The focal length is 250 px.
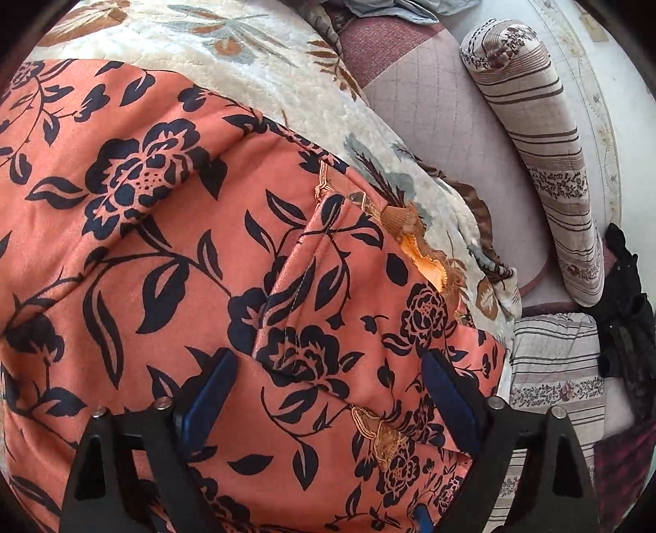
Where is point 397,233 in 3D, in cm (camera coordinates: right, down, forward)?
(6.2, -4.3, 21.5)

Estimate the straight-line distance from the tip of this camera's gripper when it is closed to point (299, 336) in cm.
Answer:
1.6

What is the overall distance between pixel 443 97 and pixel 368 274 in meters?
0.34

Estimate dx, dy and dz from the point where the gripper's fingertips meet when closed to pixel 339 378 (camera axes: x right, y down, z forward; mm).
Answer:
(8, 23, 14)

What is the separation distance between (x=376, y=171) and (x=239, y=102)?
15.5 cm

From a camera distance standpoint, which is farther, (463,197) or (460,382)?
(463,197)

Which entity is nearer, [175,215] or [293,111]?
[175,215]

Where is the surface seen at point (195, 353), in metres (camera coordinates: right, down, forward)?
(-0.059, 0.032, 0.099)

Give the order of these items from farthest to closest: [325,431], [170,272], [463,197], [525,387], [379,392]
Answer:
[525,387] > [463,197] > [379,392] > [325,431] > [170,272]

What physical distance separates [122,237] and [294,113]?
0.17 m

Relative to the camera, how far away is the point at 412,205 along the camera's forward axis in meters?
0.21

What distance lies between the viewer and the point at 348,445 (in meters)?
0.14

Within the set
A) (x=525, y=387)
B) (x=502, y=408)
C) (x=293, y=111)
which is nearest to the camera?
(x=502, y=408)

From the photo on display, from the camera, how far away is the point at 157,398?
0.08 metres

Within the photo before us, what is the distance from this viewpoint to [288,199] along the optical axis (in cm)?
14.8

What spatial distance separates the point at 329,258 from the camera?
0.479ft

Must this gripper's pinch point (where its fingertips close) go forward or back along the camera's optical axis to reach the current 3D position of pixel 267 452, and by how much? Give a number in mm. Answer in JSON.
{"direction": "back", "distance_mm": 23}

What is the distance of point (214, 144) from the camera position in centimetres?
10.9

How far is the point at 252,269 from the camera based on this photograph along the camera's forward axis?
127mm

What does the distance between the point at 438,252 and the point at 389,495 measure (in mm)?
259

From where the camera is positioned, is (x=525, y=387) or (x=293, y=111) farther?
(x=525, y=387)

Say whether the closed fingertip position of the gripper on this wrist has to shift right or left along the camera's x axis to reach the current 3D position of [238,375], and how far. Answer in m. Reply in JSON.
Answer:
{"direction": "left", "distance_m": 0.042}

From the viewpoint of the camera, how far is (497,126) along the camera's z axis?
0.967 ft

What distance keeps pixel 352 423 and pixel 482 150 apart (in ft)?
1.46

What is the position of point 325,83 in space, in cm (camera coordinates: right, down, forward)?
(-0.2, -23.2, 22.6)

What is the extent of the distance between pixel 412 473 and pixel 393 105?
1.551 feet

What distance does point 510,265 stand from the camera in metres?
0.48
